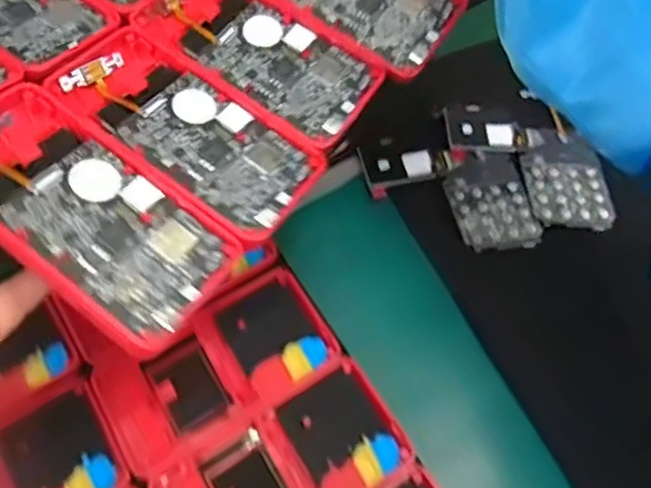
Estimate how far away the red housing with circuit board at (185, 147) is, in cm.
30.0
